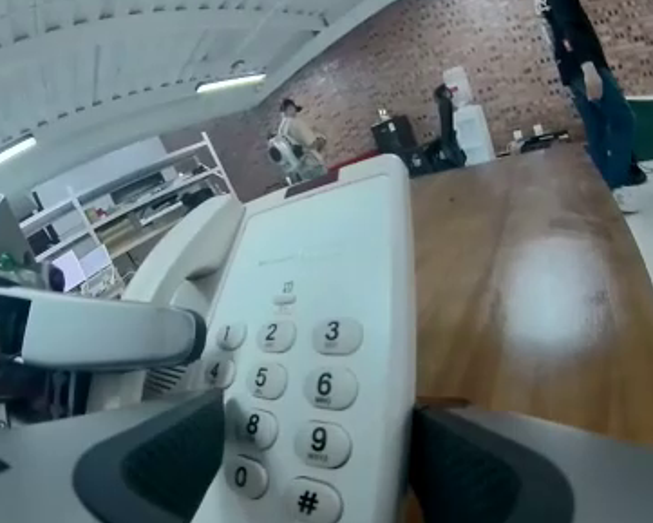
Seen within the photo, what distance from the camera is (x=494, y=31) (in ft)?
7.212

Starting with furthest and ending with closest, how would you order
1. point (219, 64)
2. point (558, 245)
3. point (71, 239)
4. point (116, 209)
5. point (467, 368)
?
point (219, 64)
point (116, 209)
point (71, 239)
point (558, 245)
point (467, 368)

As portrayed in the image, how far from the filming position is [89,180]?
4.098 meters

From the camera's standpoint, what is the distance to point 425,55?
9.185 ft

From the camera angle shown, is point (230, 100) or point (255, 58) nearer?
point (255, 58)

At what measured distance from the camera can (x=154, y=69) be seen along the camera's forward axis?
265.3 cm

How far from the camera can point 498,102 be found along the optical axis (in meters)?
2.621

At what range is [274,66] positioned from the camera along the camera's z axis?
4.167 m

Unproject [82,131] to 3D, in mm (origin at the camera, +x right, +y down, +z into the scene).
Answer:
(-3328, -1799, 2732)

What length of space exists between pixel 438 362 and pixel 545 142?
302.9cm

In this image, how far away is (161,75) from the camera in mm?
2853

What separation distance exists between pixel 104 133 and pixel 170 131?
1.073m

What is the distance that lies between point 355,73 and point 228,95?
2.283 m

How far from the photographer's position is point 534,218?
1.059 feet

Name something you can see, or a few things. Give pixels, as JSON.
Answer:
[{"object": "keypad", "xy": [297, 420]}]

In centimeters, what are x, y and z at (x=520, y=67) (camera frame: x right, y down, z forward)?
(213.6, -211.0, 226.1)

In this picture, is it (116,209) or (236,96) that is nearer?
(116,209)

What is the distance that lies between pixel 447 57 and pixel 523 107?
1067 millimetres
